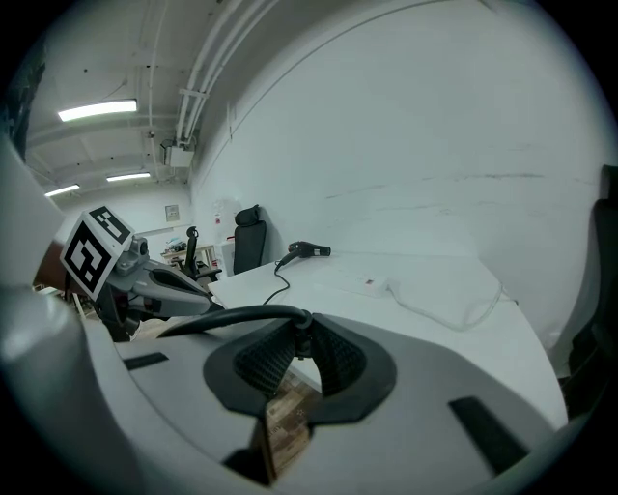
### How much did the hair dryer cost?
The photo doesn't show the hair dryer's price, so I can't tell.

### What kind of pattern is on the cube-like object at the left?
It has black and white square marker patterns on its faces.

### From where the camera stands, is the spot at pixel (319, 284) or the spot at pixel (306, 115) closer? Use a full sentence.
Out of the spot at pixel (319, 284) and the spot at pixel (306, 115), closest to the camera is the spot at pixel (319, 284).

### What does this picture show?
It is a wide-angle view past a gripper of a white table with a dark hair dryer and a white cord on it, in a white-walled room with black office chairs.

